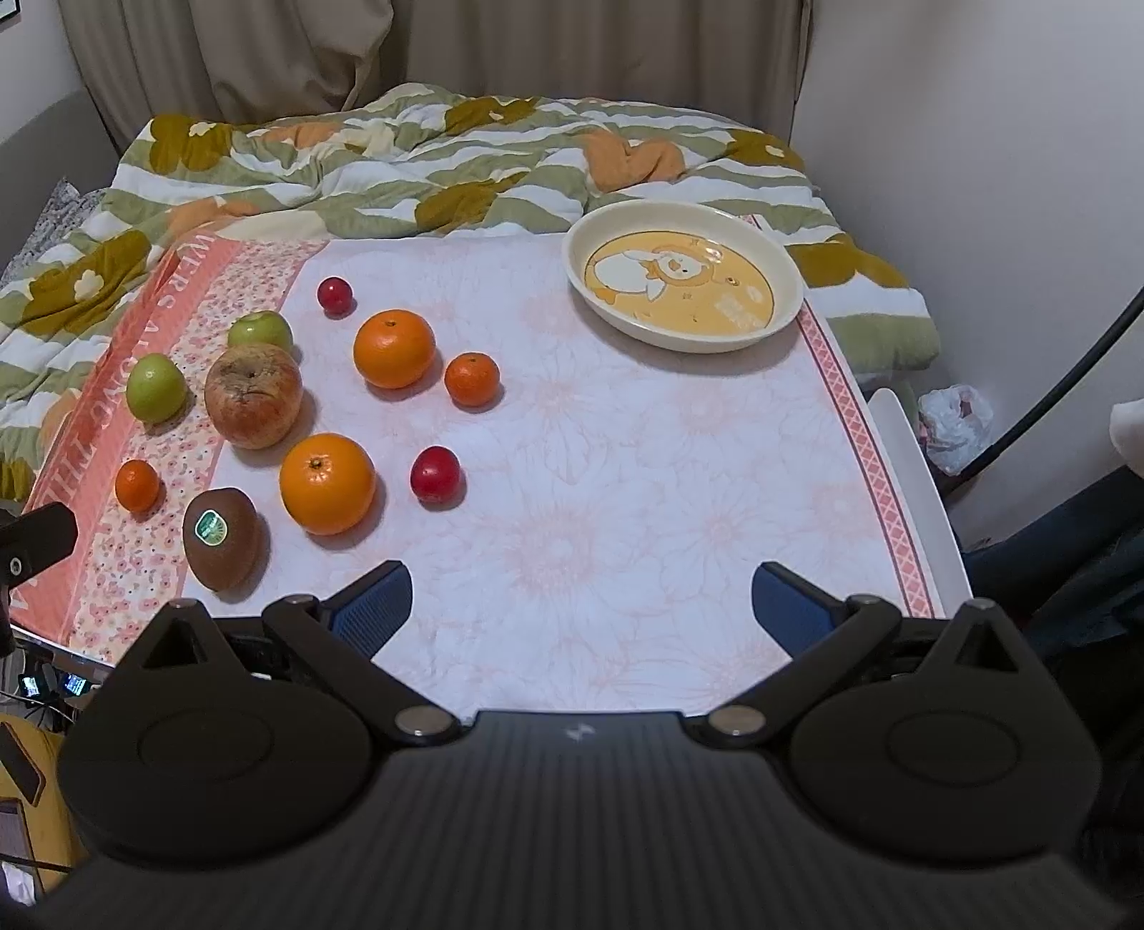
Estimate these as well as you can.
(1) is the small red tomato located at [435, 479] thinner than 7 cm across
(A) Yes
(B) No
Solution: A
(2) If you stretched a string from the brownish apple located at [252, 382] straight to the small red tomato located at [435, 479], how long would it be?
(A) 63 cm
(B) 14 cm
(C) 38 cm
(D) 23 cm
Solution: B
(3) Estimate depth: the brownish apple.
(A) 51 cm
(B) 29 cm
(C) 17 cm
(D) 9 cm
Solution: B
